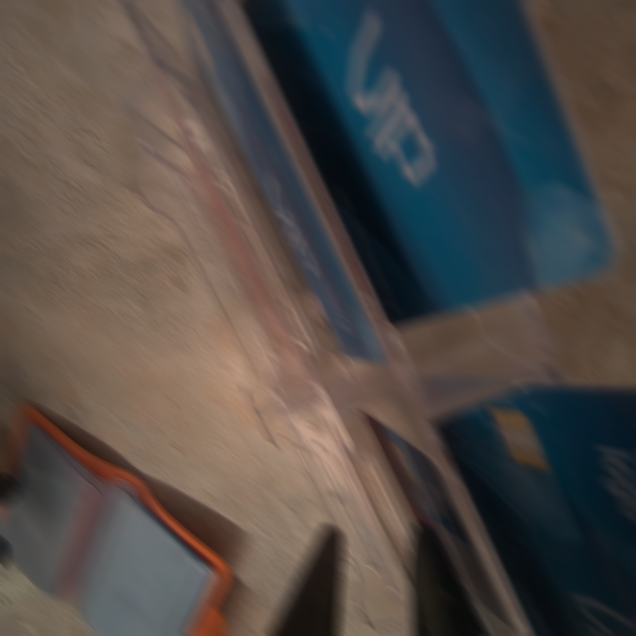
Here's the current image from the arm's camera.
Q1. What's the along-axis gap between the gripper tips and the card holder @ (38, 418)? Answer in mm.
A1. 103

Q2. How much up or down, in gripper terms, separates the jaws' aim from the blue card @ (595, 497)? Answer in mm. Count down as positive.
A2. -42

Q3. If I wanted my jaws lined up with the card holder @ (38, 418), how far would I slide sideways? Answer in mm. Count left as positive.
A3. 186

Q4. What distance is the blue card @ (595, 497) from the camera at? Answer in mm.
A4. 56

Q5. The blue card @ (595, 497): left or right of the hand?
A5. right

